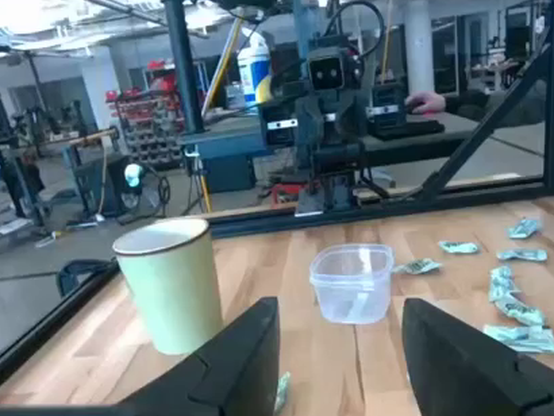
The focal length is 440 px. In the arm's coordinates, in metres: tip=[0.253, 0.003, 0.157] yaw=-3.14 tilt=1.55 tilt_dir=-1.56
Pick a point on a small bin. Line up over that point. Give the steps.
Small bin: pixel (366, 299)
Where the gripper would land: below the image
Offset right in the image ~ 0.028 m
Offset up in the image ~ 0.281 m
Image right, in the arm's axes = (cos(yaw), sin(yaw)) = (cos(-3.14), sin(-3.14)) = (-1.000, -0.002)
Image up, in the arm's axes = (-sin(yaw), cos(yaw)) = (0.002, -1.000)
Move = offset right * image right + offset up * image up = 0.028 * (-1.000, -0.002) + 0.281 * (0.002, -1.000) = (-0.027, -0.281) m
Goal = tip + move = (0.253, 0.003) + (-0.027, -0.281) = (0.226, -0.278) m
Distance to move = sqrt((-0.027)**2 + (-0.281)**2) = 0.282 m
Lined up to begin with (within 0.02 m)? 0.282 >= 0.02, so no
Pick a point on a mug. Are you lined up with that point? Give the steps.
Mug: pixel (165, 251)
Where the gripper would land: below the image
Offset right in the image ~ -0.147 m
Offset up in the image ~ 0.265 m
Image right, in the arm's axes = (cos(yaw), sin(yaw)) = (cos(-3.14), sin(-3.14)) = (-1.000, -0.002)
Image up, in the arm's axes = (-sin(yaw), cos(yaw)) = (0.002, -1.000)
Move = offset right * image right + offset up * image up = -0.147 * (-1.000, -0.002) + 0.265 * (0.002, -1.000) = (0.148, -0.265) m
Goal = tip + move = (0.253, 0.003) + (0.148, -0.265) = (0.401, -0.262) m
Distance to move = sqrt(0.148**2 + (-0.265)**2) = 0.304 m
Lined up (within 0.02 m)? 0.304 >= 0.02, so no
